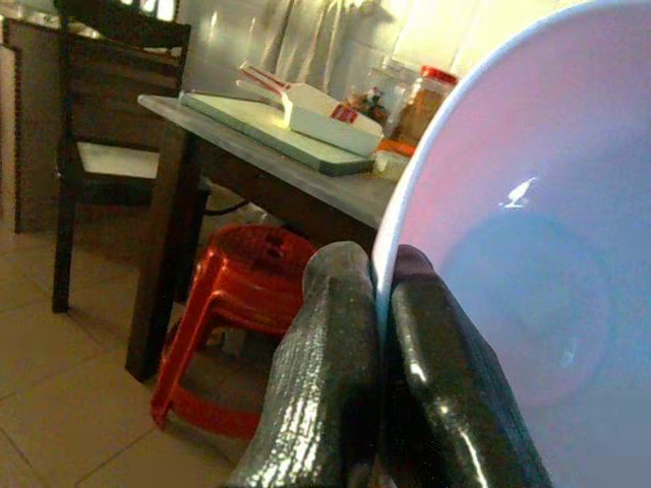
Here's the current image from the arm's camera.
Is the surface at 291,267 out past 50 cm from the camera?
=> Yes
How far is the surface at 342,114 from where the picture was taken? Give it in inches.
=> 34.2 in
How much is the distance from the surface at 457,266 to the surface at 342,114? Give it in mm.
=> 784 mm
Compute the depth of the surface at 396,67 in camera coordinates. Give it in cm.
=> 115.9 cm
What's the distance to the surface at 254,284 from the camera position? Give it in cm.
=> 84.5 cm
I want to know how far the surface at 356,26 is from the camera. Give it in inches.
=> 48.5 in
